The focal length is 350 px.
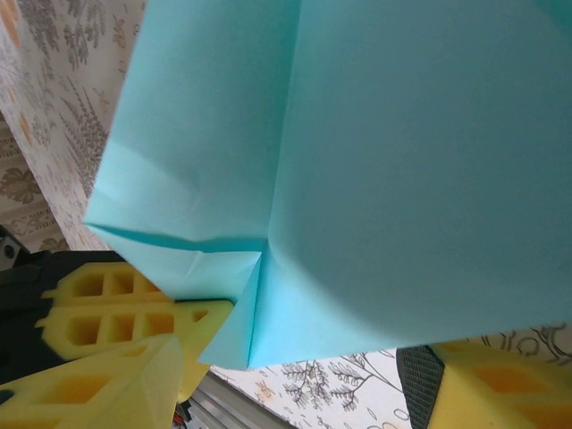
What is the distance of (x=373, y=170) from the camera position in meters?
0.076

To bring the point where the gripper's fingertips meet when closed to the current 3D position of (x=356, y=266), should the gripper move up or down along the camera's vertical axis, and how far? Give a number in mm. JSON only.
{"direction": "up", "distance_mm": 23}

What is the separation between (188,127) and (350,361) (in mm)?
101

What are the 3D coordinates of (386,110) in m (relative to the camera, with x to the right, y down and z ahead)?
(0.020, -0.021, 0.071)

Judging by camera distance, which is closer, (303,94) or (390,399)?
(303,94)

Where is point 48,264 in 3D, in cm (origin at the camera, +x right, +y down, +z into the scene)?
(-9.1, 1.9, 13.1)

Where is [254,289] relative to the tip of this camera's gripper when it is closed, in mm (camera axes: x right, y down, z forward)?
(-14, -9, 33)

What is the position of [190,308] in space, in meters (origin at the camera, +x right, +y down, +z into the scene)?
(-0.036, 0.035, 0.129)

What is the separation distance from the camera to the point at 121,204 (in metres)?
0.091

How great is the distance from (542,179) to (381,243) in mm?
33

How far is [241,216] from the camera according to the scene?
10.0cm

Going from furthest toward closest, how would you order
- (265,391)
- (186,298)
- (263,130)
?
(265,391) → (186,298) → (263,130)

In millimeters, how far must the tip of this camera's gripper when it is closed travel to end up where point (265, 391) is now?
132

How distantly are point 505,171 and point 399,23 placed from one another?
3.4cm

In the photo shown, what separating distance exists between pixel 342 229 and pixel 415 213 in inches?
0.71

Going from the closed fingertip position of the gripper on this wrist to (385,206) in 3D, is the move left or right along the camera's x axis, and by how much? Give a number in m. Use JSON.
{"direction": "right", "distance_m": 0.020}

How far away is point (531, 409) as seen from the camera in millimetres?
58

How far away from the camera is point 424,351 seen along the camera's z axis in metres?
0.079

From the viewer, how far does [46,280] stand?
4.94 inches

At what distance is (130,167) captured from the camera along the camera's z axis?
85 mm

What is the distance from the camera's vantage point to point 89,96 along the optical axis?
224 millimetres

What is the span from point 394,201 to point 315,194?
0.020m

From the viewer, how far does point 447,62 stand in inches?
2.50

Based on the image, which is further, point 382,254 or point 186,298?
point 186,298

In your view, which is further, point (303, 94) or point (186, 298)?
point (186, 298)

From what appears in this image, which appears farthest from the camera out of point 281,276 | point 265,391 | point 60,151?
point 60,151
